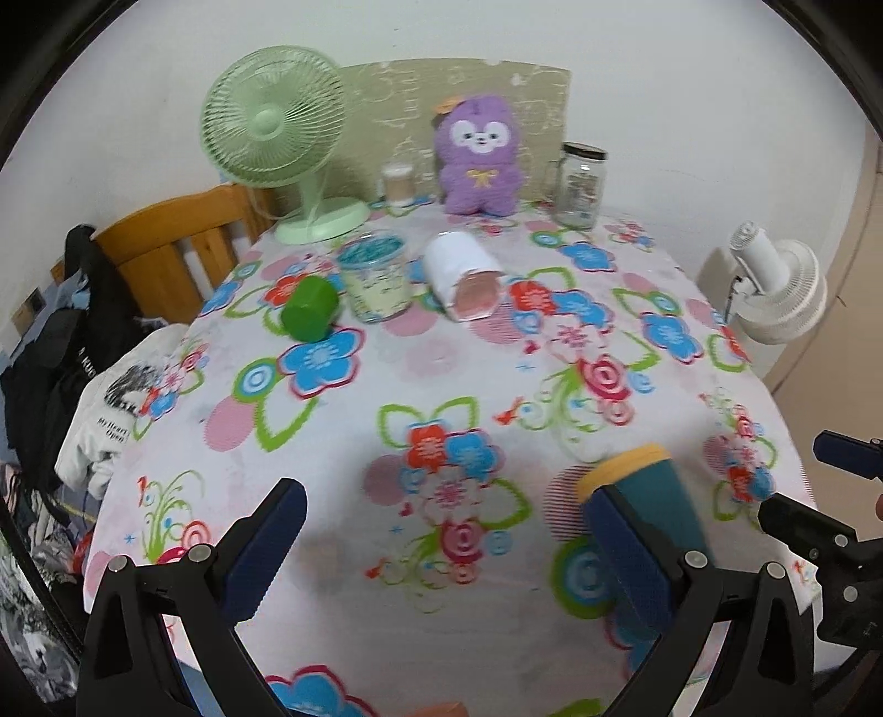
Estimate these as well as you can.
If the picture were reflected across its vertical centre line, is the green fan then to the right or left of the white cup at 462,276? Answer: right
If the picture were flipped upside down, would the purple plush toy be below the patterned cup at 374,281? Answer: yes
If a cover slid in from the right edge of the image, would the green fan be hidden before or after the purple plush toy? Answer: after
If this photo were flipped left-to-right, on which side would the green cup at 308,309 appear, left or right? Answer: right
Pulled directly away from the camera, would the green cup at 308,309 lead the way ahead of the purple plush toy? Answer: no
